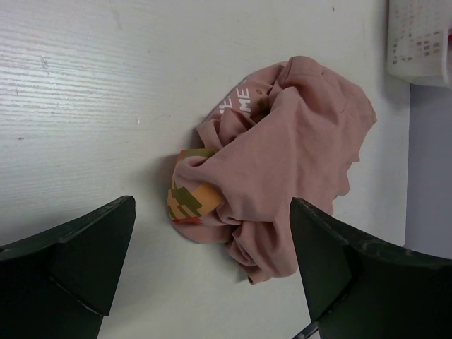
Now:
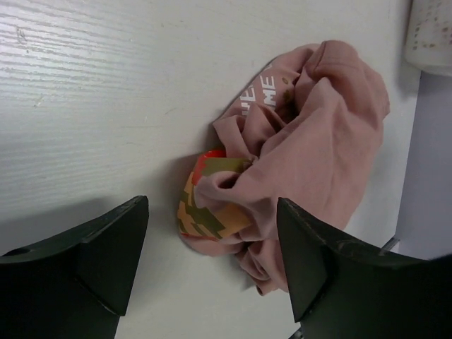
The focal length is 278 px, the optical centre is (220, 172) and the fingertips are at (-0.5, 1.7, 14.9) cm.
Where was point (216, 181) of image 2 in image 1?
[188, 162]
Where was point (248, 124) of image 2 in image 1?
[222, 125]
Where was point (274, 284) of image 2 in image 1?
[263, 273]
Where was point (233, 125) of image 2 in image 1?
[210, 126]
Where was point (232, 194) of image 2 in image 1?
[202, 172]
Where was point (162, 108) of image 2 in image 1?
[151, 115]
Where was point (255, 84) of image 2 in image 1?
[232, 95]
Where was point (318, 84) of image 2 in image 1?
[283, 90]
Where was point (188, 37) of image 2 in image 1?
[172, 59]
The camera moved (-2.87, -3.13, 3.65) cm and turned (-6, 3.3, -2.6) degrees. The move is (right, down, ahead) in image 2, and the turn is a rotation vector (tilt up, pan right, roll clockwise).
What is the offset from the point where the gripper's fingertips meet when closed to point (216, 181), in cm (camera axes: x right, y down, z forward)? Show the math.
Same point in image 1: (188, 162)
Lens distortion: small
With the camera's turn undone = (188, 162) rotated by (6, -3.3, 2.6) degrees = (172, 131)
Parallax in y = 131 − 181 = -50 px
Pixels from centre = 131 − 172 = -41 px
Depth = (focal length × move down − pixels from centre × move ahead) / parallax = (278 × (-3.13) − (-41) × 3.65) / (-50) = (-870.14 − (-149.65)) / (-50) = -720.49 / (-50) = 14.4 cm
Right of the camera = (x − centre x) × depth / focal length = (216 − 220) × 14.4 / 278 = -0.2 cm
Down from the camera = (y − centre y) × depth / focal length = (181 − 172) × 14.4 / 278 = 0.5 cm
Offset = (right, down, depth) − fingertips = (-0.2, 0.5, 14.4) − (-0.5, 1.7, 14.9) = (0.3, -1.2, -0.5) cm
Would closing now pinch that exact spot? maybe
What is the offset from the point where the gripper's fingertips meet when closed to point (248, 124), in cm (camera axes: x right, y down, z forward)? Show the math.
Same point in image 1: (222, 125)
Lens distortion: small
With the camera's turn undone = (222, 125) rotated by (6, -3.3, 2.6) degrees = (209, 94)
Parallax in x = 209 − 248 = -39 px
Pixels from centre = 209 − 220 = -11 px
Depth = (focal length × move right − pixels from centre × move ahead) / parallax = (278 × (-2.87) − (-11) × 3.65) / (-39) = (-797.86 − (-40.15)) / (-39) = -757.71 / (-39) = 19.4 cm
Right of the camera = (x − centre x) × depth / focal length = (248 − 220) × 19.4 / 278 = 2.0 cm
Down from the camera = (y − centre y) × depth / focal length = (124 − 172) × 19.4 / 278 = -3.3 cm
Offset = (right, down, depth) − fingertips = (2.0, -3.3, 19.4) − (-0.5, 1.7, 14.9) = (2.5, -5.0, 4.5) cm
Would closing now pinch that exact spot? no
